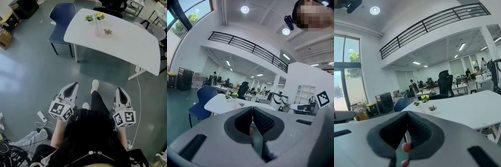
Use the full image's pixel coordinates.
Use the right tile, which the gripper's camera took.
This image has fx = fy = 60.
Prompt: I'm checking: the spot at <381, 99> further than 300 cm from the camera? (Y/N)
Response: N

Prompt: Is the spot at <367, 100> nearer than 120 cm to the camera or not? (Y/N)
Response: N

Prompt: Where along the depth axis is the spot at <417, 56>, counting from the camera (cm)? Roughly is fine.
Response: I'd estimate 379 cm.

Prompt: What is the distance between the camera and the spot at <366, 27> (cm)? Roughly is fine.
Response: Estimated at 223 cm.

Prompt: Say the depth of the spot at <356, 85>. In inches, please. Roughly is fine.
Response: The depth is 92 in.

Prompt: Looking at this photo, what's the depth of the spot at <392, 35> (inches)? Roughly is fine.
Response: The depth is 117 in.

